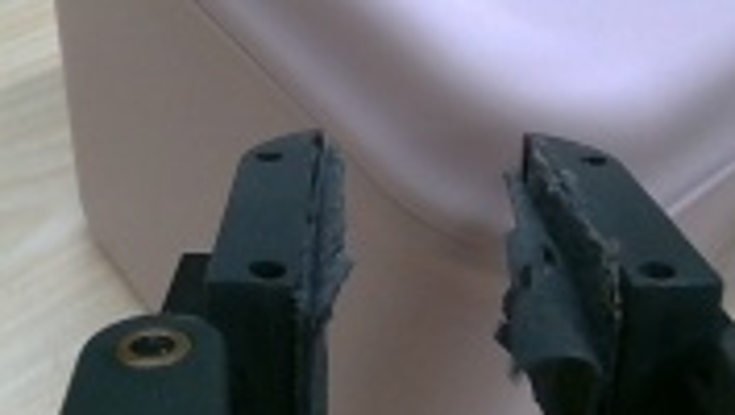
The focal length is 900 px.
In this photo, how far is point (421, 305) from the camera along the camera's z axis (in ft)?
0.436

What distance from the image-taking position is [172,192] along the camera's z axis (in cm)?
20.5

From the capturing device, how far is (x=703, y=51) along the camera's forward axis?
0.120 metres

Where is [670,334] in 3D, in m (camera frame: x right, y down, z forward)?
(0.025, 0.010, 0.076)

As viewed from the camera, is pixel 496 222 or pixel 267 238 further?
pixel 496 222

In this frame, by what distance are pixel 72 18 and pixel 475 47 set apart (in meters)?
0.134

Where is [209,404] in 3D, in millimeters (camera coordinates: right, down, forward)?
(-11, 14, 64)

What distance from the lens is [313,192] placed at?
9.3 cm

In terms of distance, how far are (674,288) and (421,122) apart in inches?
1.74

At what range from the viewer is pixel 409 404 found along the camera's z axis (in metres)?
0.164

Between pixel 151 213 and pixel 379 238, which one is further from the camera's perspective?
pixel 151 213

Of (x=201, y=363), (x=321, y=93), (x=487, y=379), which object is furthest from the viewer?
(x=487, y=379)

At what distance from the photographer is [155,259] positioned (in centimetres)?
23.5

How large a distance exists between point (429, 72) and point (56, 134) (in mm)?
226

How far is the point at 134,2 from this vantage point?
0.576ft

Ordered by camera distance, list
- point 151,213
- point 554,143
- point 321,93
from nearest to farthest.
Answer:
point 554,143 → point 321,93 → point 151,213

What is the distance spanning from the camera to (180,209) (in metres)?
0.206

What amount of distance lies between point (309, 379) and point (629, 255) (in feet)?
0.097

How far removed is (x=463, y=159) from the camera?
10.9cm

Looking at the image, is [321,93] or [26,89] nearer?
[321,93]

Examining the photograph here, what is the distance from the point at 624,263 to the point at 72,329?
0.208 meters

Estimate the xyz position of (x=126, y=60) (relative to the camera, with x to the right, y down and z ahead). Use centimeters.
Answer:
(-5.2, -3.2, 19.3)
